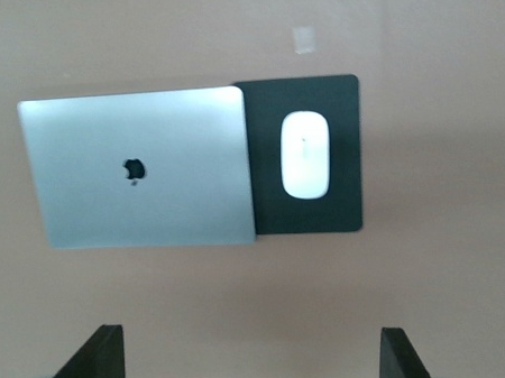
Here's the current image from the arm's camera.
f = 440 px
Query: Suppose the picture is shown in a mirror. Does the laptop then appear on the right?
Result: yes
Query: Would a positive result for the width of the mouse minus the width of the laptop indicate a calculation mistake?
Result: yes
Query: Measuring each object's horizontal distance from the right edge of the image, which is farther, the mouse or the laptop?
Result: the laptop
Query: The left gripper takes the laptop and the right gripper takes the mouse, both held across their width. Which gripper is opened further, right arm or left arm?
Result: left arm
